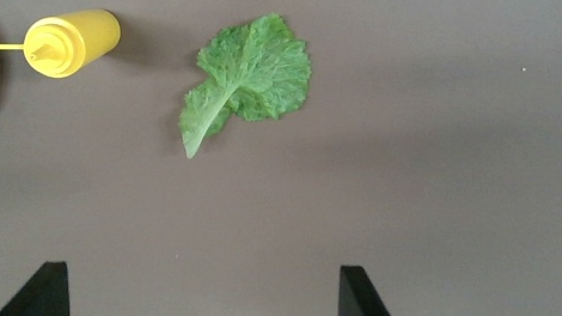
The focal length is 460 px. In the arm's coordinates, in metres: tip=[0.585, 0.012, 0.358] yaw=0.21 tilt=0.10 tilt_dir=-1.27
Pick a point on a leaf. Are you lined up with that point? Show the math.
Leaf: at (254, 76)
Spot straight below the gripper: (222, 96)
Offset right in the image ≈ 0.035 m
Offset up in the image ≈ 0.020 m
Image right, in the arm's axes = (cos(yaw), sin(yaw)) = (cos(0.21), sin(0.21)) = (0.978, 0.208)
Image up, in the arm's axes = (-sin(yaw), cos(yaw)) = (-0.208, 0.978)
Move = offset right * image right + offset up * image up = 0.035 * (0.978, 0.208) + 0.020 * (-0.208, 0.978) = (0.030, 0.027) m
New position = tip + move = (0.585, 0.012) + (0.030, 0.027) = (0.615, 0.039) m
Distance to move = sqrt(0.030^2 + 0.027^2) = 0.040 m
Lined up (within 0.02 m)? 0.040 >= 0.02, so no
